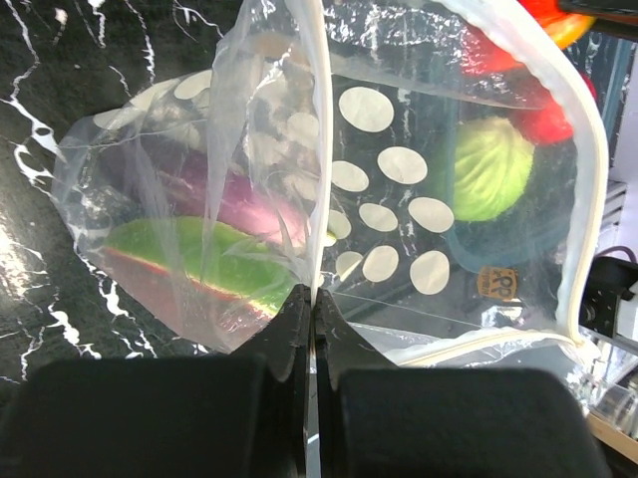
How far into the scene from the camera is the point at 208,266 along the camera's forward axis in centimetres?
17.6

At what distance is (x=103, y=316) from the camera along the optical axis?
28.1 centimetres

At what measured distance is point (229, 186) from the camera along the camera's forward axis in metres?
0.172

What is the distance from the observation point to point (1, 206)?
0.230 meters

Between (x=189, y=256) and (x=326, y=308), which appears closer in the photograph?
(x=326, y=308)

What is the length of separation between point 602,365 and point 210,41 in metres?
1.026

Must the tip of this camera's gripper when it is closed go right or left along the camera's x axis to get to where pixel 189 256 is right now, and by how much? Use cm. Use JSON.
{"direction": "left", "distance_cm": 5.8}

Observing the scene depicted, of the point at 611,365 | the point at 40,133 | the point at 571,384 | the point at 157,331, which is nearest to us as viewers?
the point at 40,133

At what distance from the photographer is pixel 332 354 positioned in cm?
8.4

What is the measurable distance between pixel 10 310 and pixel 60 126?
0.123 metres

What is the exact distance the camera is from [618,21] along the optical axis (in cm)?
28.3

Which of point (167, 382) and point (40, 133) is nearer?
point (167, 382)

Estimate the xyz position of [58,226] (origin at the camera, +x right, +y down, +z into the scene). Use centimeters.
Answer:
(-16.9, -1.0, 24.8)

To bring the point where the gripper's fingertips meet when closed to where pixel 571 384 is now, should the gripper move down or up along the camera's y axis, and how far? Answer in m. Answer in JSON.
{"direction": "down", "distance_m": 0.281}

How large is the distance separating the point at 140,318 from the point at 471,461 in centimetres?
30.8

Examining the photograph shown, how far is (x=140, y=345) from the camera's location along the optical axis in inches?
11.91

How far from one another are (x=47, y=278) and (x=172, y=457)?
0.924 feet

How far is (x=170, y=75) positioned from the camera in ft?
0.836

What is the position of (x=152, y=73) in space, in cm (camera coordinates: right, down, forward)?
(-10.9, -11.0, 24.9)

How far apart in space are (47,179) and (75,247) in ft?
0.154

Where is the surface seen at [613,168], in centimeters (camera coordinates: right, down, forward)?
(49.3, -12.5, 64.6)

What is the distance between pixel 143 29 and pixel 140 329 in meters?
0.210

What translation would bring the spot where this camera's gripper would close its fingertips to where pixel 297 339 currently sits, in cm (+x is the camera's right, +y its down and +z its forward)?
(-0.4, 0.4, -5.6)

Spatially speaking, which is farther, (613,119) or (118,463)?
(613,119)

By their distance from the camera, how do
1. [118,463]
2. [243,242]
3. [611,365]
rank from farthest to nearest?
[611,365] > [243,242] > [118,463]

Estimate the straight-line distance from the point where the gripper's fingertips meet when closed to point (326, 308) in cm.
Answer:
3.0

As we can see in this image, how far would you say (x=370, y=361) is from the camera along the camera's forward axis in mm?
82
